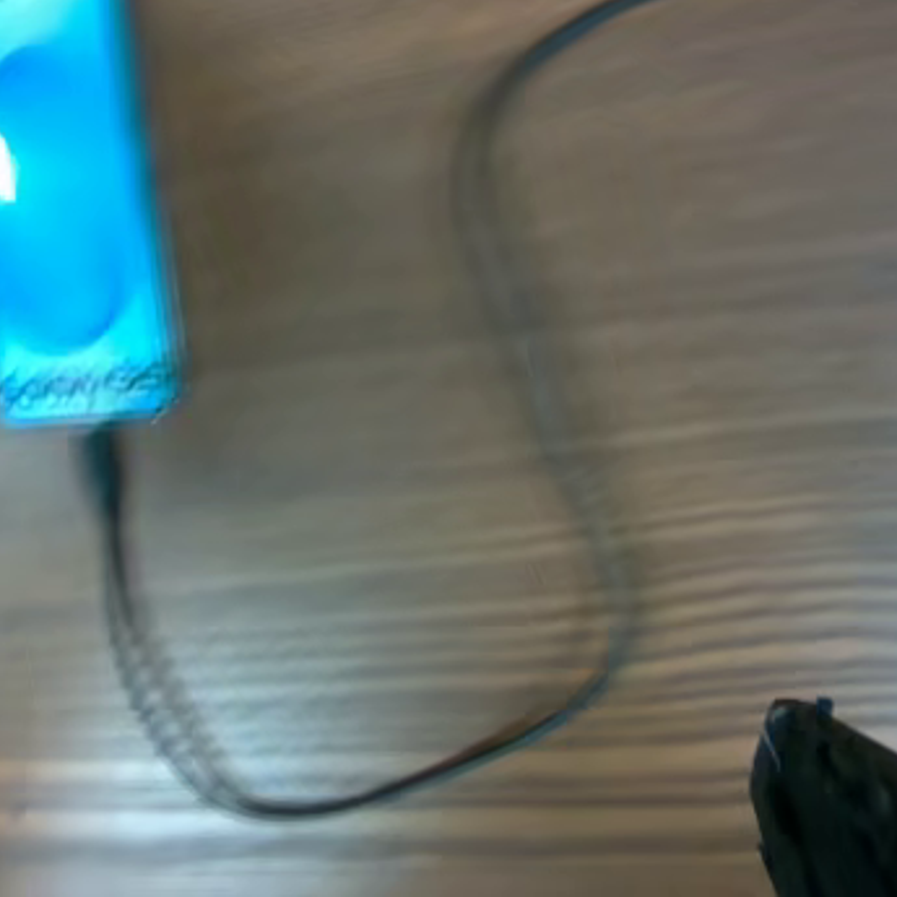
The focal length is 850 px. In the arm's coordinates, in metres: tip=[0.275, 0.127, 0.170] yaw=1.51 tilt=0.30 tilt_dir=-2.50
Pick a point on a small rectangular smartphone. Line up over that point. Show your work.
Small rectangular smartphone: at (37, 126)
Going straight down, the gripper lands at: (465, 424)
Error right in the picture ~ -0.139 m
Error up in the picture ~ 0.094 m
Picture right, in the arm's axes = (cos(yaw), sin(yaw)) = (cos(1.51), sin(1.51)) = (0.061, 0.998)
Picture up, in the arm's axes = (-sin(yaw), cos(yaw)) = (-0.998, 0.061)
Move = error right * picture right + error up * picture up = -0.139 * (0.061, 0.998) + 0.094 * (-0.998, 0.061) = (-0.102, -0.133) m
Target = tip + move = (0.275, 0.127) + (-0.102, -0.133) = (0.173, -0.006) m
Length of the move = sqrt((-0.102)**2 + (-0.133)**2) = 0.168 m
Lined up to begin with (within 0.02 m)? 0.168 >= 0.02, so no
